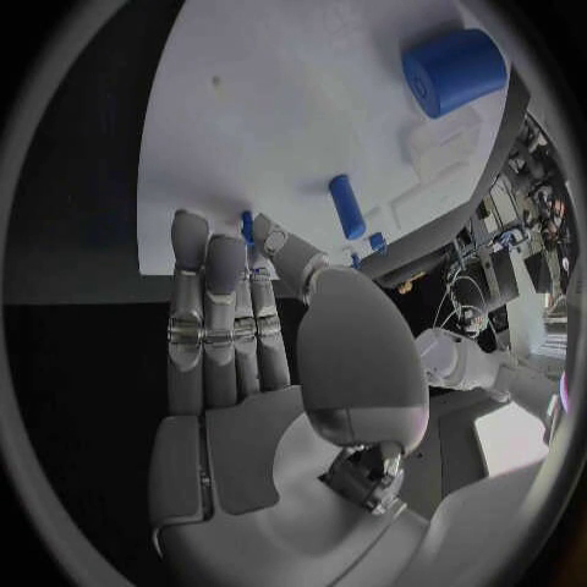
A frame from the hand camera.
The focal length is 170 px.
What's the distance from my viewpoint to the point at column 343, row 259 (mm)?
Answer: 314 mm.
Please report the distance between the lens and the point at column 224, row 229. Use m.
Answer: 0.137 m.
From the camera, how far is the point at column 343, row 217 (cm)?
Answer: 10.8 cm.
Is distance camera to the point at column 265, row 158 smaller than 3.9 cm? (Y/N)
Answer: N.
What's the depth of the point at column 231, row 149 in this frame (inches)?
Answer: 3.0 in.
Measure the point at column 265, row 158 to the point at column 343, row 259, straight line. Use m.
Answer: 0.256 m.
